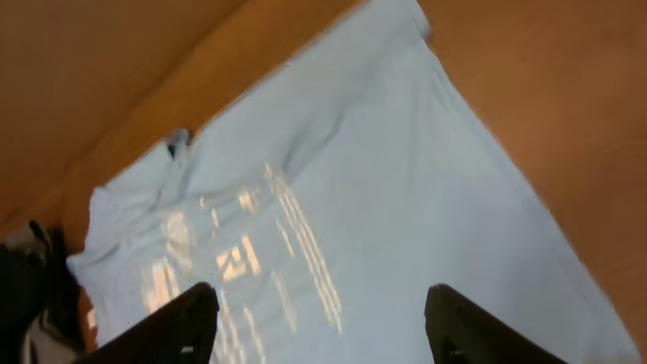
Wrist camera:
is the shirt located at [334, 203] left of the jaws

No.

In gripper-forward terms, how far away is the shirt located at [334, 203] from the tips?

30.2 cm.

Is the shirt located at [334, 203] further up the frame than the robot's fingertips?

Yes.

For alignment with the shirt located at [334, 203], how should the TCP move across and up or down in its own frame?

Right by 1.5 cm and down by 13.2 cm.

